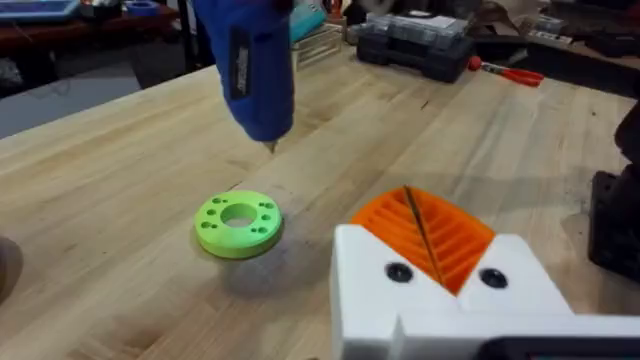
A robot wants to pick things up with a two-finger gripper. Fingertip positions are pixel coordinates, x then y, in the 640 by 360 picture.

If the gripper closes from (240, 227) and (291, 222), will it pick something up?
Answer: Yes

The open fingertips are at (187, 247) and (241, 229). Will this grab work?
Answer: Yes

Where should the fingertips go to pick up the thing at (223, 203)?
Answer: [[200, 270], [246, 223]]

